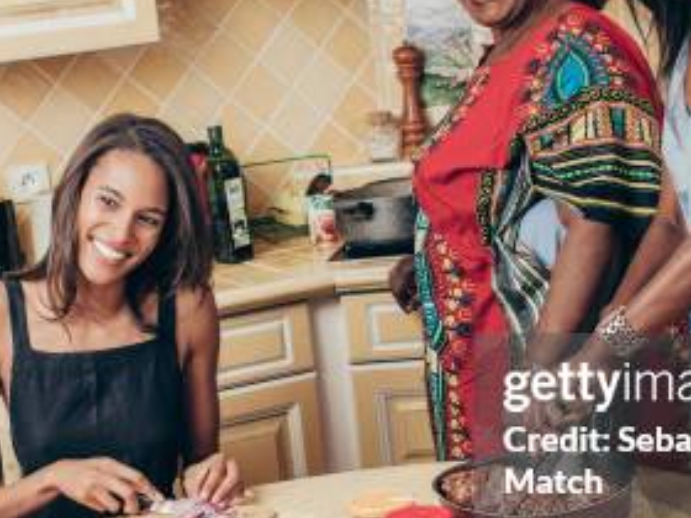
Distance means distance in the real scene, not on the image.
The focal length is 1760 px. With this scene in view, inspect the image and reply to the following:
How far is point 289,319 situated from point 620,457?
5.20 ft

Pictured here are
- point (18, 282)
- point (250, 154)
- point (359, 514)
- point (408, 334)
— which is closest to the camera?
point (359, 514)

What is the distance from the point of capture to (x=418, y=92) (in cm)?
412

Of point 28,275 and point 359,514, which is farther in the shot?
point 28,275

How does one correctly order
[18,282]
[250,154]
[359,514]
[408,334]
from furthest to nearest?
[250,154], [408,334], [18,282], [359,514]

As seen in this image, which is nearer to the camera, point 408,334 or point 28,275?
point 28,275

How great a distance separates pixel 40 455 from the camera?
239 cm

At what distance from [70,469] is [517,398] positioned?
2.05 feet

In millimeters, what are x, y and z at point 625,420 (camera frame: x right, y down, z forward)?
(374, 216, 2358)

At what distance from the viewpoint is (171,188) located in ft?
7.86

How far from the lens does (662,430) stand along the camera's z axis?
2.45m

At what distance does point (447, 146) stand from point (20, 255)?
1470 millimetres

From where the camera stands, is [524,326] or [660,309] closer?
[660,309]

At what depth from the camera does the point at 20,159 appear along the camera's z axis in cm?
395

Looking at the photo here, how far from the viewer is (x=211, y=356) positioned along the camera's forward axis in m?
2.50

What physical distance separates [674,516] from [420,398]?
1.58 metres

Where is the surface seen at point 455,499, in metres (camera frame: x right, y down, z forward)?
(0.12, 0.27, 2.01)

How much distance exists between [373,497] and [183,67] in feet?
7.23

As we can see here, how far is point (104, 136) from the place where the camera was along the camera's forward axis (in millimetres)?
2389

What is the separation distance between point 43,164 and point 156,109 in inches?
12.0

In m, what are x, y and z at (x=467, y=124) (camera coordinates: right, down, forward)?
(0.19, -0.20, 2.67)

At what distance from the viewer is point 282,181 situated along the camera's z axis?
4.17 metres

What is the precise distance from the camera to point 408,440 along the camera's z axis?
3624 mm
